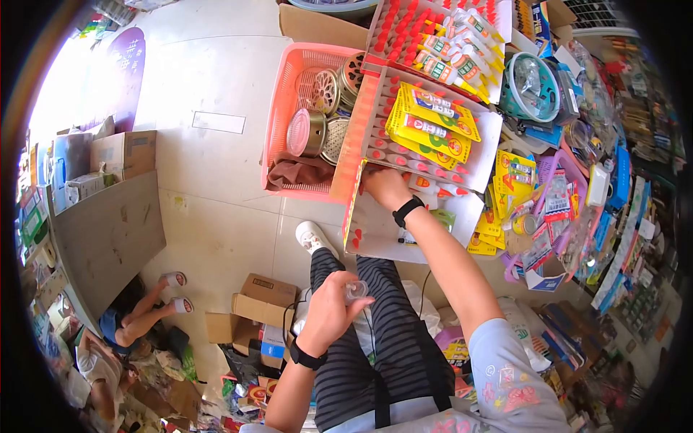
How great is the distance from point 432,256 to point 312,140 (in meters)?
0.395

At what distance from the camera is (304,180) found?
59.2 centimetres

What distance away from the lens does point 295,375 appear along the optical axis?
0.274 meters

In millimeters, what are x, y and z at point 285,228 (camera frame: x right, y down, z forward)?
(-321, 34, 998)

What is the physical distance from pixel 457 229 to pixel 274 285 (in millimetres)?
920

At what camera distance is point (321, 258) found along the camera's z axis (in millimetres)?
938

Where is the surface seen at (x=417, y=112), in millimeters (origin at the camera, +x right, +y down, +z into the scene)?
(101, -174, 317)

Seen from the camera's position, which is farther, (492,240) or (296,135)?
(296,135)

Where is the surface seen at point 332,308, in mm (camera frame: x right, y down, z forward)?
(-29, 114, 275)

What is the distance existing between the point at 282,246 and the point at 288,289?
21.9 centimetres

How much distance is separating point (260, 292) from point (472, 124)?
1051 mm

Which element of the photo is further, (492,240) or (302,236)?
(302,236)

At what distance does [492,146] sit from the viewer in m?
0.374

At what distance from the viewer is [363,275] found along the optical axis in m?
0.799

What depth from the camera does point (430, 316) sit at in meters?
0.911

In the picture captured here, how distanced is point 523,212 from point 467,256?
293 mm

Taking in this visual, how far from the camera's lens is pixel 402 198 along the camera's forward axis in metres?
0.401

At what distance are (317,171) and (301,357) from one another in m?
0.477

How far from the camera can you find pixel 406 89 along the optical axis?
1.111 feet

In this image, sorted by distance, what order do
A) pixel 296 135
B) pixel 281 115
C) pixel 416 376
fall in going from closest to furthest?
pixel 416 376, pixel 281 115, pixel 296 135

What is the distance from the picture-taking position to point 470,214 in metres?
0.441

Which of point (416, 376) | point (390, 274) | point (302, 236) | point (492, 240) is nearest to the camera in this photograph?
point (416, 376)
